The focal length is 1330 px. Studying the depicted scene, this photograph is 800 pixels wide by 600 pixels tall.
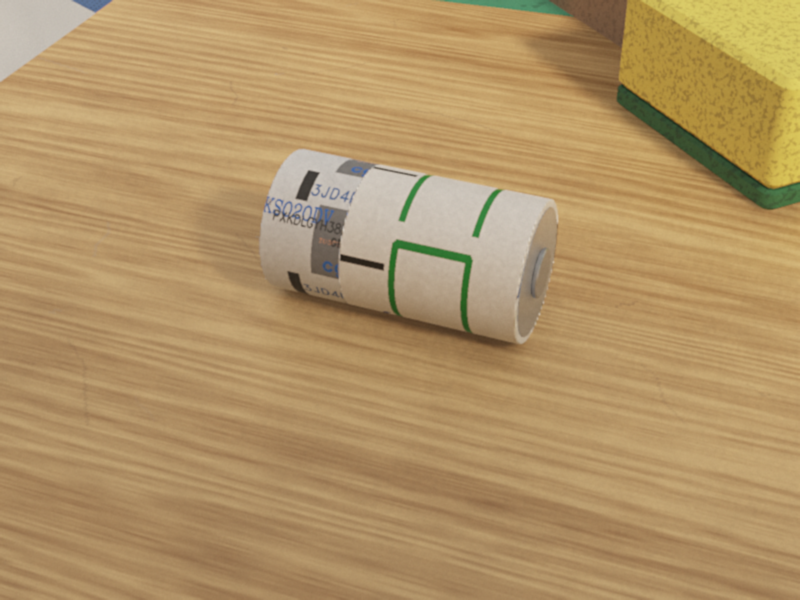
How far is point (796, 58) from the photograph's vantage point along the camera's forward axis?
338 millimetres

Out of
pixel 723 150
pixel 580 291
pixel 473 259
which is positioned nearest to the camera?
pixel 473 259

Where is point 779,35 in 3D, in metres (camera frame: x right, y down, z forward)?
(0.100, -0.070, 0.350)

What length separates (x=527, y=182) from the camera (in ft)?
1.183

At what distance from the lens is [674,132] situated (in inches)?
14.76

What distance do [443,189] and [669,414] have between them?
6.9cm

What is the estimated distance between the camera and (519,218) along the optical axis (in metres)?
0.284

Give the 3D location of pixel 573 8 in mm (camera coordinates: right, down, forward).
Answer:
(59, -99, 451)

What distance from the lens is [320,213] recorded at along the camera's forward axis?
29.4cm

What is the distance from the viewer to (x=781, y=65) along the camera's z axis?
335 millimetres

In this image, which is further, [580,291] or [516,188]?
[516,188]

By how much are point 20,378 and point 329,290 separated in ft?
0.231

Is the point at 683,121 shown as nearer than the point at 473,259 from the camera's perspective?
No

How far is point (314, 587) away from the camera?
9.48 inches

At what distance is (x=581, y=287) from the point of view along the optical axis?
320 millimetres

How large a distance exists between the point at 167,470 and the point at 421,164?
0.136 meters

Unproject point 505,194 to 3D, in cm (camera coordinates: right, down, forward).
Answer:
(2.3, -2.3, 29.1)

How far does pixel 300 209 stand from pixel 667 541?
0.107 meters

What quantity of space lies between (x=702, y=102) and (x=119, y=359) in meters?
0.172

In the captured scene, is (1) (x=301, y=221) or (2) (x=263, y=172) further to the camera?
(2) (x=263, y=172)

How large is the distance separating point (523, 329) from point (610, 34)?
0.175m

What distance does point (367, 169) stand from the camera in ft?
0.982

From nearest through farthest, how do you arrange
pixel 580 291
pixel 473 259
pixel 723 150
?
pixel 473 259 < pixel 580 291 < pixel 723 150
